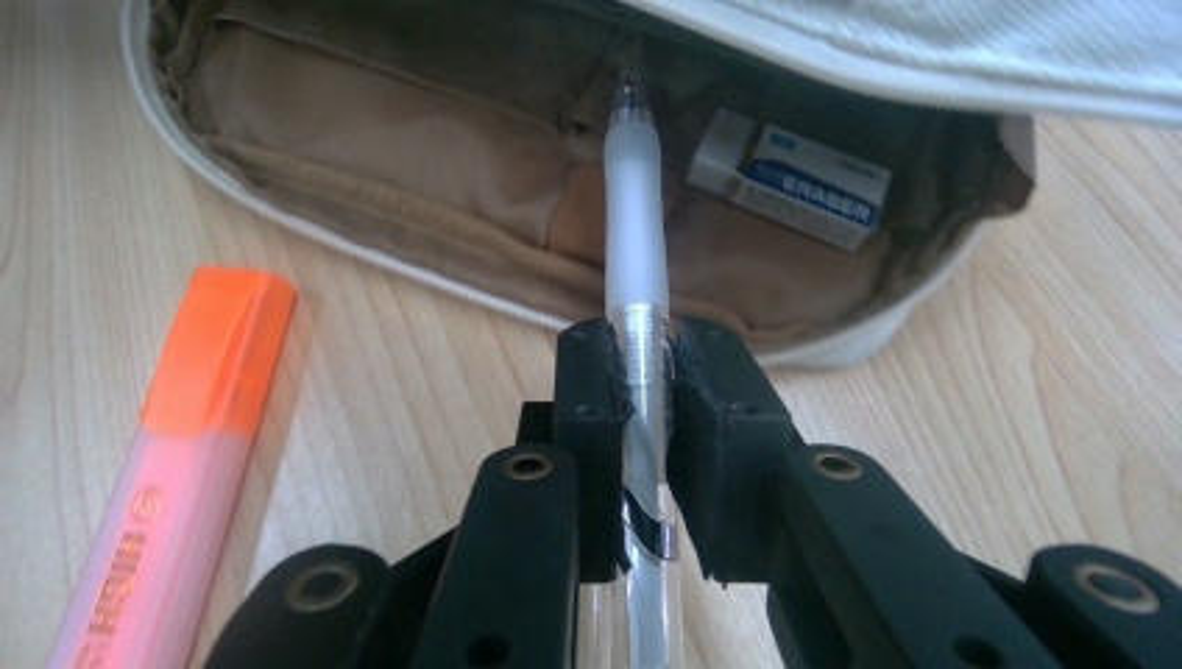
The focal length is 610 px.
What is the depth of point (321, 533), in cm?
13.4
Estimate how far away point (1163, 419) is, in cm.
13.3
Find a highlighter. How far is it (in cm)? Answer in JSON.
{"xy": [182, 461], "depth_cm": 13.1}
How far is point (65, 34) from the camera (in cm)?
18.6
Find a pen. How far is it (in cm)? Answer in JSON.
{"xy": [634, 207], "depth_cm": 9.8}
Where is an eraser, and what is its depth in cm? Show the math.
Pixel: (795, 179)
Opposite edges: (701, 143), (879, 215)
Size in pixels = √((879 - 701)² + (215 - 143)²) = 192 px
Actual size ≈ 4.2 cm
Distance = focal length × actual size / size in pixels = 610 × 4.2 / 192 = 13.3 cm
